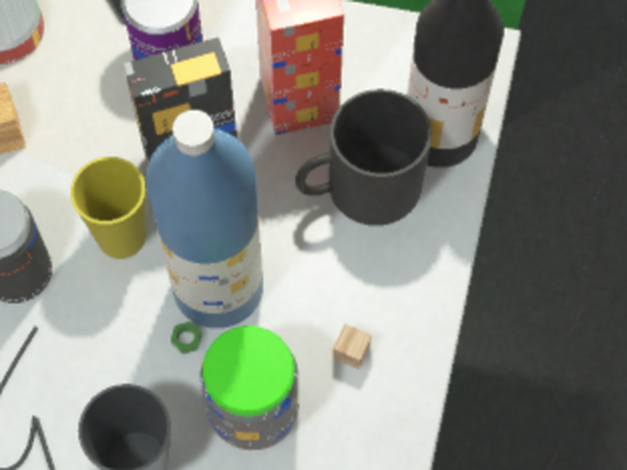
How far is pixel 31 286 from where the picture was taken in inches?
48.82

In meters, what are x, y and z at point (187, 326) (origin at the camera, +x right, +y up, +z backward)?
(-0.118, -0.086, -1.244)

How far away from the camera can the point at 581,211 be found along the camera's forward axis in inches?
85.46

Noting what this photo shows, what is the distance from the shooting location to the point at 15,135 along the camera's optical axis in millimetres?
1312

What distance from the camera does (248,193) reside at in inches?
41.55

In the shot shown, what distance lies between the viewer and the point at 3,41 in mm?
1350

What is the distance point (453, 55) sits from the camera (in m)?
1.153

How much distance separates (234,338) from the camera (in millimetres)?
1133

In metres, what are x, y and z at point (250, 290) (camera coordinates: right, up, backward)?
(-0.058, -0.050, -1.212)

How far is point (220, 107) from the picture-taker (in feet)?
4.004

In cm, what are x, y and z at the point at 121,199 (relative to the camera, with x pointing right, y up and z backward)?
(-18.6, 3.4, -127.8)

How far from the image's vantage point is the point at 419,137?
1275 mm
